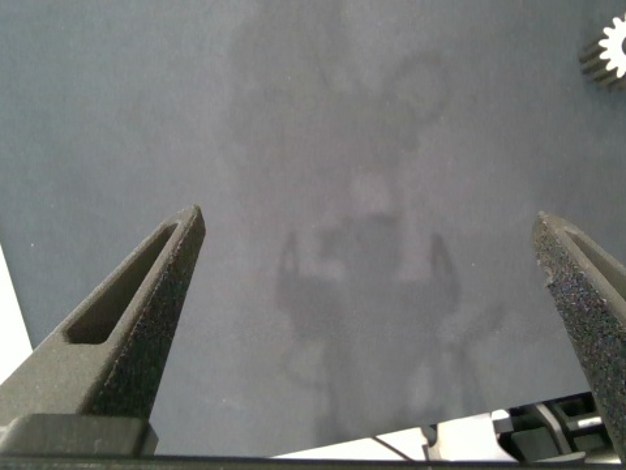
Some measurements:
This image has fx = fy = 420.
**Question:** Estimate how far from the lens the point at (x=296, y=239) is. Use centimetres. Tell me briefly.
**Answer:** Looks like 31.8cm.

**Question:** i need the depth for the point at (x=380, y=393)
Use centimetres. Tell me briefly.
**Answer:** Roughly 32.1cm from the viewpoint.

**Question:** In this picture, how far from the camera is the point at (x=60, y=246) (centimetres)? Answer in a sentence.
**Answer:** I'd say 33.6cm.

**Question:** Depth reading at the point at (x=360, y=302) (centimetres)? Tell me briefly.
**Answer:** About 31.7cm from the camera.

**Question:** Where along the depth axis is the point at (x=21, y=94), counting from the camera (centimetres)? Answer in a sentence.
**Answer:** It's 33.0cm away.

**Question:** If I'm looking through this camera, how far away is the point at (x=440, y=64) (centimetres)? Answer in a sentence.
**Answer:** I'd say 29.8cm.

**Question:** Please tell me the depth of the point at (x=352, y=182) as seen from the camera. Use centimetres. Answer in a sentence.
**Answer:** It's 31.1cm away.

